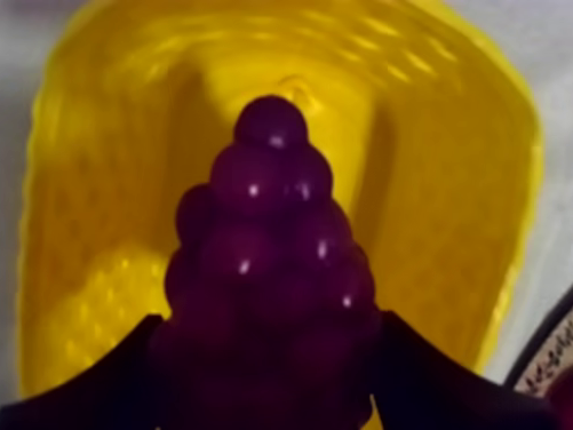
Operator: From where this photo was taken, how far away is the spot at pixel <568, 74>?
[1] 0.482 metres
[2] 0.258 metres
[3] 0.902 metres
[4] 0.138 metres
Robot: 2
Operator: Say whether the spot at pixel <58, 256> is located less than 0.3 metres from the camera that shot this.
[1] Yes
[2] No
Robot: 1
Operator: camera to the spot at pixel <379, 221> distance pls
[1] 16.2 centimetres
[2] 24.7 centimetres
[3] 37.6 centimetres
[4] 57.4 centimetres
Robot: 2
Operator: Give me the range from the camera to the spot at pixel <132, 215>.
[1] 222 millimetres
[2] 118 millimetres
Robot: 1
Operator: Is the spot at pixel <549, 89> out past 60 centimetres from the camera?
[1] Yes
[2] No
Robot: 2
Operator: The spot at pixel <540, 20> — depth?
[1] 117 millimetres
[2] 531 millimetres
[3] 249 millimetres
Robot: 3
